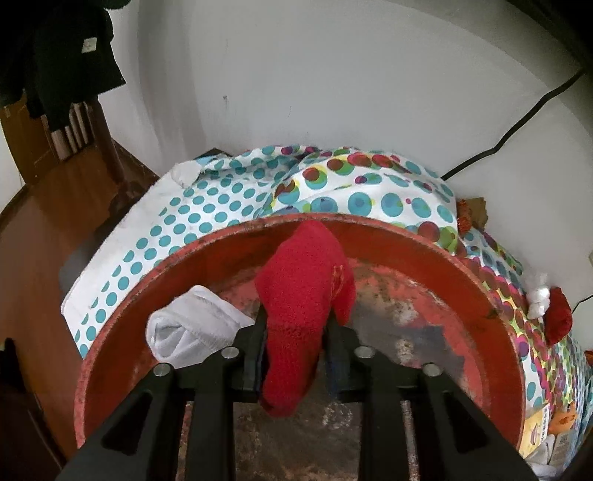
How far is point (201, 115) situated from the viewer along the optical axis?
0.481 meters

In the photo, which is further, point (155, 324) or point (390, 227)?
point (390, 227)

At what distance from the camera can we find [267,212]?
24.0 cm

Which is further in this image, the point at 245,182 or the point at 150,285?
the point at 245,182

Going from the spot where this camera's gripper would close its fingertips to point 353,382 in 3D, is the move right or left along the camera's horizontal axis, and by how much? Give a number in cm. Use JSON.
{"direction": "right", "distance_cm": 1.8}

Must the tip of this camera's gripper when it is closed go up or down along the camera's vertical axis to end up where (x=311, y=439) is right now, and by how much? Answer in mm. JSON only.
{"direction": "down", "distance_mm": 81}

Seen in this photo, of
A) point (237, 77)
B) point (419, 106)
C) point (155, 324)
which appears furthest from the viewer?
point (237, 77)

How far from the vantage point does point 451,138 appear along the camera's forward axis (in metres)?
0.219

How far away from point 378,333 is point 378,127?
27.4 centimetres

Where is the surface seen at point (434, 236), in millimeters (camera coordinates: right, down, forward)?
(139, -15, 198)

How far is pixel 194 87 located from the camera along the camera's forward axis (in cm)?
42.0

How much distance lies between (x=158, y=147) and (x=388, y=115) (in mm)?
899

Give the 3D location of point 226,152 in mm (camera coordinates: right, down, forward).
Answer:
(-175, -251, 522)

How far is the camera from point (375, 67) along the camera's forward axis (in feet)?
0.702

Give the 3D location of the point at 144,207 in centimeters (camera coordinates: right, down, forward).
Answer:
(-30.2, -8.9, 37.9)

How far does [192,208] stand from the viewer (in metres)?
0.394

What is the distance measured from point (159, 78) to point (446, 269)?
840mm

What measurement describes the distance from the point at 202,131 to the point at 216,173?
0.704 feet

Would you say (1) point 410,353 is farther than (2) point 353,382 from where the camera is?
Yes

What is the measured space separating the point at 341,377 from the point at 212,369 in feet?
0.143

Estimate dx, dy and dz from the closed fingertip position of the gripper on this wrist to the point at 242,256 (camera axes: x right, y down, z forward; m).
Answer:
(-0.038, -0.033, 0.027)

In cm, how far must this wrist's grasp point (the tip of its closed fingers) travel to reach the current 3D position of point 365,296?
6.7

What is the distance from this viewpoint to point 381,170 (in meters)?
0.229

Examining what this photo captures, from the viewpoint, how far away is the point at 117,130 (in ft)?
3.301

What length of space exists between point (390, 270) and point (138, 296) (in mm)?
189

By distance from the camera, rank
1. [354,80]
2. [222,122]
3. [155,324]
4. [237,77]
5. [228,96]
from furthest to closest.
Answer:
[222,122]
[228,96]
[237,77]
[354,80]
[155,324]

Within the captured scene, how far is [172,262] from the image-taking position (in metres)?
0.125
